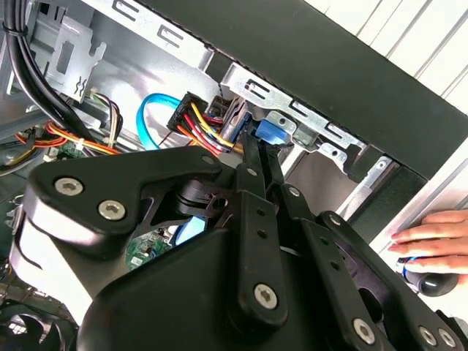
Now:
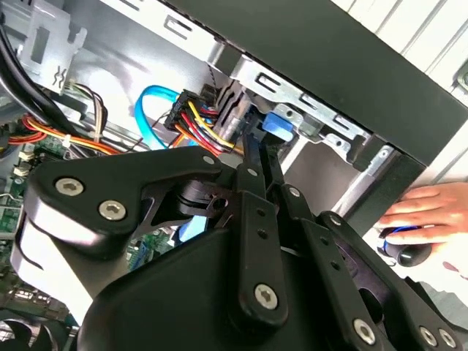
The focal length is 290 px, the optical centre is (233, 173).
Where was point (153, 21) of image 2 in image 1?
[147, 30]
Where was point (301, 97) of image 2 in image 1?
[291, 104]
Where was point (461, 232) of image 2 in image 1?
out of view
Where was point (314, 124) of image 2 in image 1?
[311, 134]
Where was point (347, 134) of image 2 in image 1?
[341, 143]
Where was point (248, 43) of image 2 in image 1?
[236, 51]
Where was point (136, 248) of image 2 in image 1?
[146, 255]
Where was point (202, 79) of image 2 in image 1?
[215, 92]
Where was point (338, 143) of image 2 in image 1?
[334, 153]
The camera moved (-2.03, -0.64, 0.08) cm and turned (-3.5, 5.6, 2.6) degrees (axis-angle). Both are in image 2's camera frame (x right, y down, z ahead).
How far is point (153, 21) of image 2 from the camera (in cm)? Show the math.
Match in image 1: (147, 30)
Lens distortion: small
Without the rotation = (147, 30) rotated by (3.5, -5.6, -2.6) degrees = (104, 7)
Parallax in x = 104 - 153 = -49 px
Pixels from centre = 104 - 233 = -129 px
Depth = (focal length * move right - pixels from centre * move ahead) / parallax = (290 * (-2.03) - (-129) * 0.08) / (-49) = (-588.7 - (-10.32)) / (-49) = -578.38 / (-49) = 11.8 cm
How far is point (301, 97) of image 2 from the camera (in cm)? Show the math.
Match in image 1: (291, 104)
Lens distortion: small
Without the rotation = (291, 104) rotated by (3.5, -5.6, -2.6) degrees = (259, 84)
Parallax in x = 259 - 301 = -42 px
Pixels from centre = 259 - 233 = 26 px
Depth = (focal length * move right - pixels from centre * move ahead) / parallax = (290 * (-2.03) - 26 * 0.08) / (-42) = (-588.7 - 2.08) / (-42) = -590.78 / (-42) = 14.1 cm
